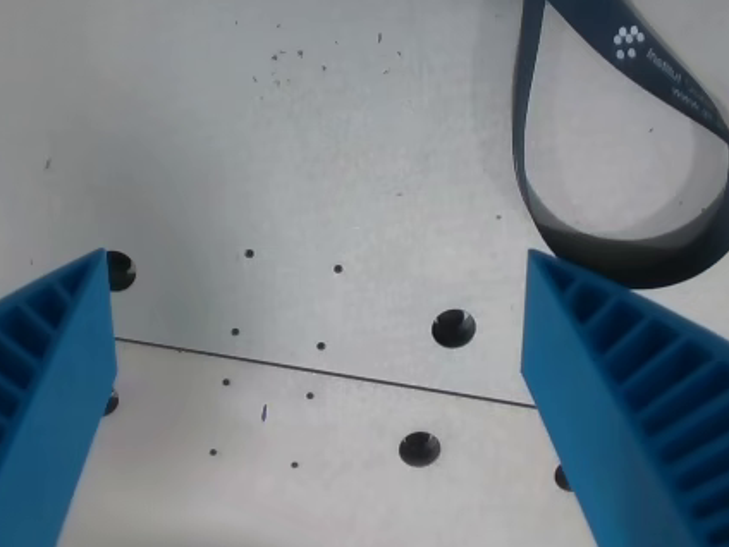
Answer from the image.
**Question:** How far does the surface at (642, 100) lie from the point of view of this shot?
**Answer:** 397 mm.

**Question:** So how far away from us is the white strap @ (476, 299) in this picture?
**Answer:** This image doesn't seem to have a white strap in it.

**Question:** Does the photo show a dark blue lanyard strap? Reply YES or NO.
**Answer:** YES

